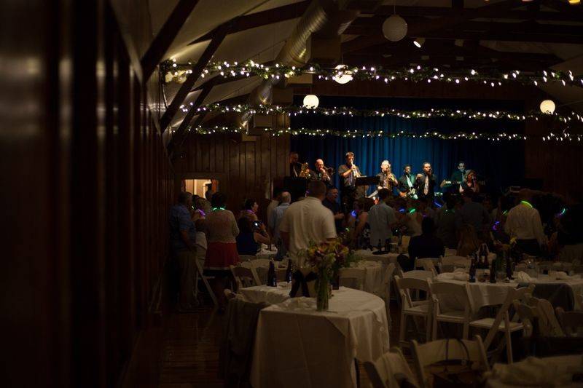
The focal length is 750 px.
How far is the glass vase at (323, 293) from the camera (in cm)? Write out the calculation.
Opposite edges: (322, 269), (324, 310)
True span ≈ 28.8 cm
Apparent span = √((324 - 322)² + (310 - 269)²) = 41 px
Distance from the camera = focal length · true span / apparent span = 750 · 28.8 / 41 = 526.8 cm
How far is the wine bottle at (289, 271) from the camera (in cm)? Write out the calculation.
Opposite edges: (289, 259), (288, 283)
True span ≈ 21.4 cm
Apparent span = √((289 - 288)² + (283 - 259)²) = 24 px
Distance from the camera = focal length · true span / apparent span = 750 · 21.4 / 24 = 668.7 cm
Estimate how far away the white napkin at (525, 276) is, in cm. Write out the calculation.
Opposite edges: (514, 278), (534, 278)
True span ≈ 20.1 cm
Apparent span = 534 - 514 = 20 px
Distance from the camera = focal length · true span / apparent span = 750 · 20.1 / 20 = 753.8 cm
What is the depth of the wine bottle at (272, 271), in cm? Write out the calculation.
Opposite edges: (272, 259), (272, 286)
True span ≈ 24.2 cm
Apparent span = 286 - 259 = 27 px
Distance from the camera = focal length · true span / apparent span = 750 · 24.2 / 27 = 672.2 cm
